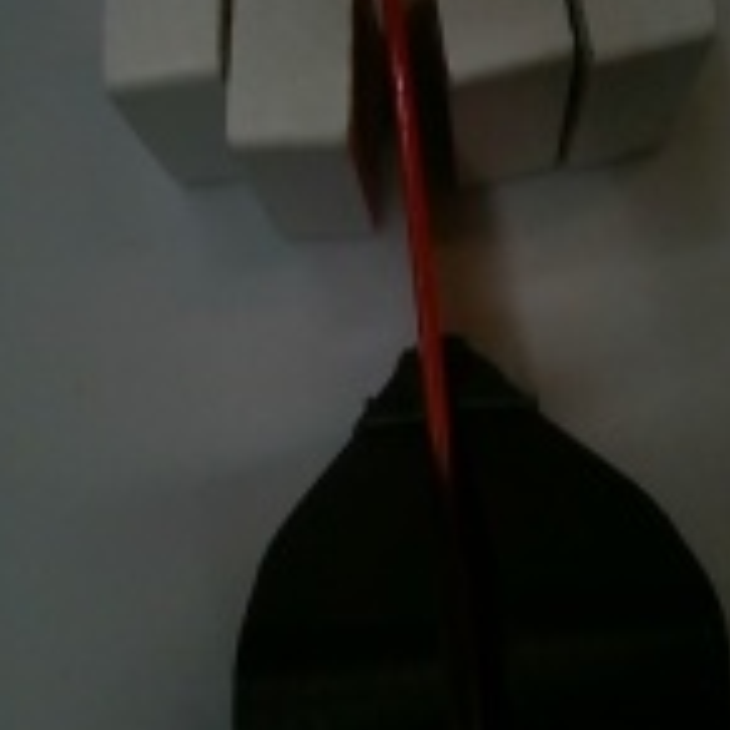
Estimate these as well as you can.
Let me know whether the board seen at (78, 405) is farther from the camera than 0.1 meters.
yes

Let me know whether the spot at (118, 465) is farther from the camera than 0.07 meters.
yes

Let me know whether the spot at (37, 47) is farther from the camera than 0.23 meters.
no

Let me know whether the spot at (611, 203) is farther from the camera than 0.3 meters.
no

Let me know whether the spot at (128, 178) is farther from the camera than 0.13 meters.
yes

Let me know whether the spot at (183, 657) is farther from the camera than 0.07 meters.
yes

